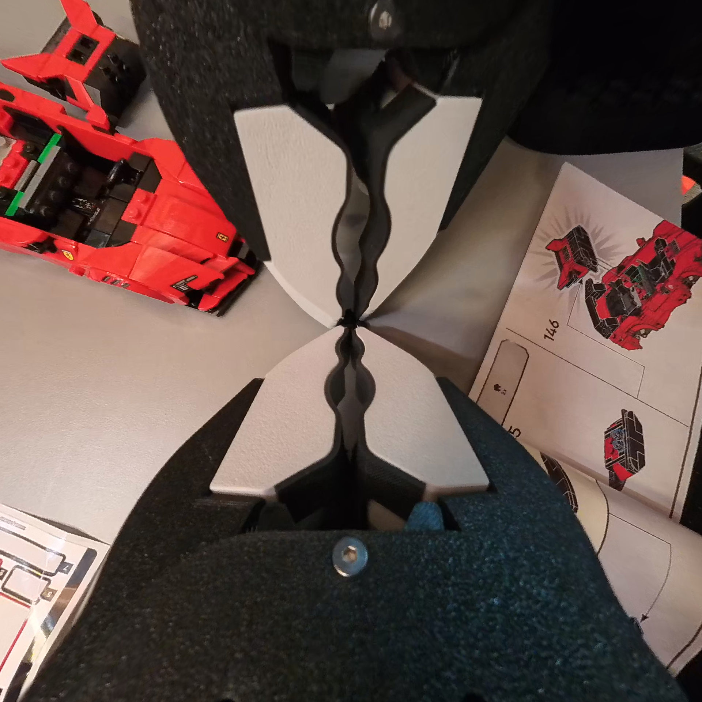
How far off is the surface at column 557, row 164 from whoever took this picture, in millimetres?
186 mm

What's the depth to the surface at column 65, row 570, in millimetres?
121 mm

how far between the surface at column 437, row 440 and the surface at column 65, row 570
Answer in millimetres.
161 mm

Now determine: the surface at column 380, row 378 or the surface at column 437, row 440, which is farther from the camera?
the surface at column 380, row 378

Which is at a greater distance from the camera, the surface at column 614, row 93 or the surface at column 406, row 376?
the surface at column 614, row 93

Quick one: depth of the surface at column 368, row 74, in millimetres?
84 mm

